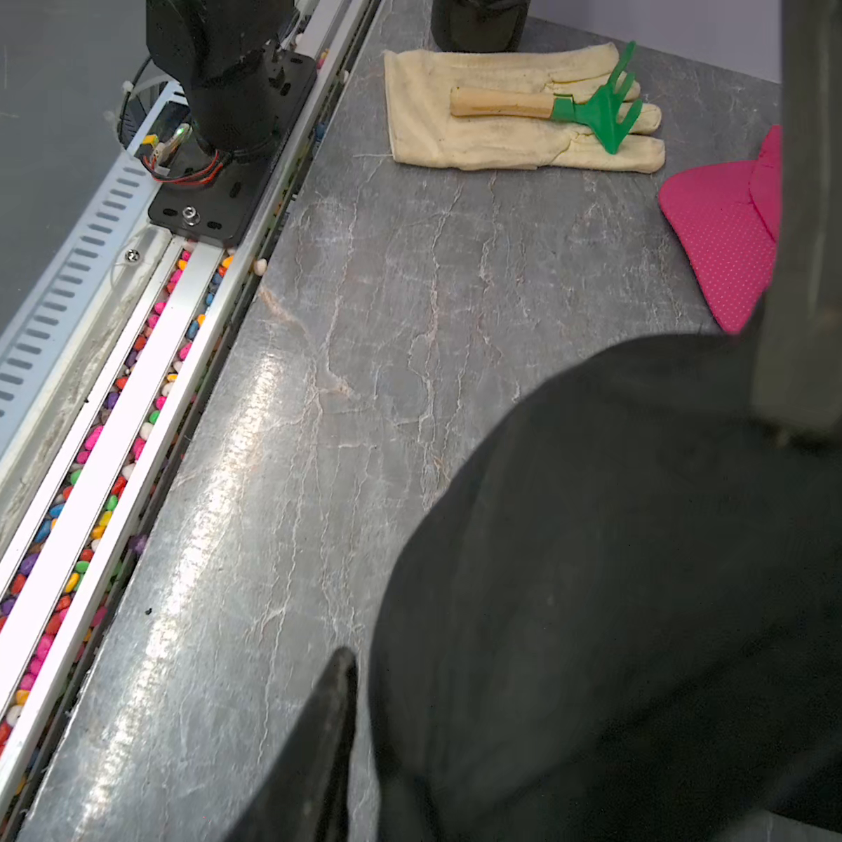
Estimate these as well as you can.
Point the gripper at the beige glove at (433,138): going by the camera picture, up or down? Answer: That's a move up.
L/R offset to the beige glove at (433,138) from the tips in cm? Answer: For the beige glove at (433,138): 2.0 cm to the right.
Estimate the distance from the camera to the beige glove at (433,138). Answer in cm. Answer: 40.2 cm.
